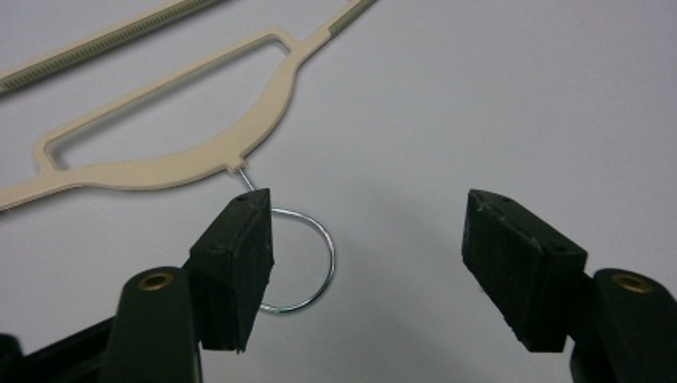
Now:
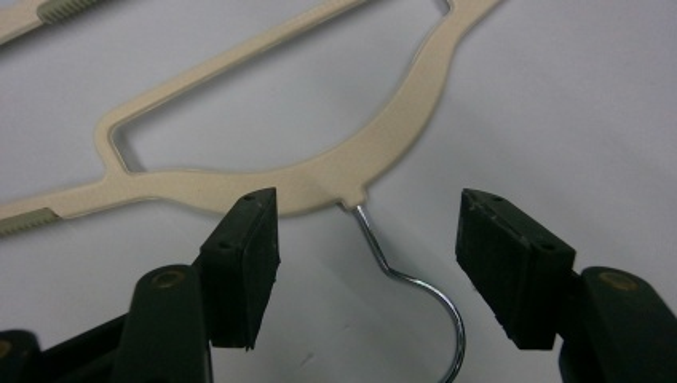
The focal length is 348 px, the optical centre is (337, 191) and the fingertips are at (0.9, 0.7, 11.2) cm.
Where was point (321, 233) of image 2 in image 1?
[213, 195]
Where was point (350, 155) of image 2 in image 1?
[230, 138]
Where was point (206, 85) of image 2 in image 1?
[124, 113]
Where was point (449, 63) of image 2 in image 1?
[293, 80]
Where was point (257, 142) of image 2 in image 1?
[161, 140]
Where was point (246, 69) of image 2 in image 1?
[153, 101]
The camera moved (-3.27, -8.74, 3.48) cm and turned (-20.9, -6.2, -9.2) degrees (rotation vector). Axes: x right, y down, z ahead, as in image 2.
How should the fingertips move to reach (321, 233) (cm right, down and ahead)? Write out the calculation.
Match in image 1: (213, 195)
Lens distortion: small
Without the rotation = (213, 195) rotated by (20.9, 6.2, 9.2) degrees = (258, 47)
Parallax in y = 47 - 233 = -186 px
Pixels from centre = 47 - 191 = -144 px
Depth = (focal length * move down - pixels from centre * move ahead) / parallax = (348 * (-8.74) - (-144) * 3.48) / (-186) = (-3041.52 - (-501.12)) / (-186) = -2540.4 / (-186) = 13.7 cm
Right of the camera = (x - centre x) * depth / focal length = (321 - 337) * 13.7 / 348 = -0.6 cm
Down from the camera = (y - centre y) * depth / focal length = (233 - 191) * 13.7 / 348 = 1.7 cm
From the fingertips = (right, down, depth) - fingertips = (-0.6, 1.7, 13.7) - (0.9, 0.7, 11.2) = (-1.5, 1.0, 2.5) cm
Would closing now pinch that exact spot? no
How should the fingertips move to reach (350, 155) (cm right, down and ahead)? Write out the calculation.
Match in image 1: (230, 138)
Lens distortion: small
Without the rotation = (230, 138) rotated by (20.9, 6.2, 9.2) degrees = (280, -19)
Parallax in y = -19 - 155 = -174 px
Pixels from centre = -19 - 191 = -210 px
Depth = (focal length * move down - pixels from centre * move ahead) / parallax = (348 * (-8.74) - (-210) * 3.48) / (-174) = (-3041.52 - (-730.8)) / (-174) = -2310.72 / (-174) = 13.3 cm
Right of the camera = (x - centre x) * depth / focal length = (350 - 337) * 13.3 / 348 = 0.5 cm
Down from the camera = (y - centre y) * depth / focal length = (155 - 191) * 13.3 / 348 = -1.4 cm
From the fingertips = (right, down, depth) - fingertips = (0.5, -1.4, 13.3) - (0.9, 0.7, 11.2) = (-0.4, -2.1, 2.1) cm
Would closing now pinch that exact spot? no
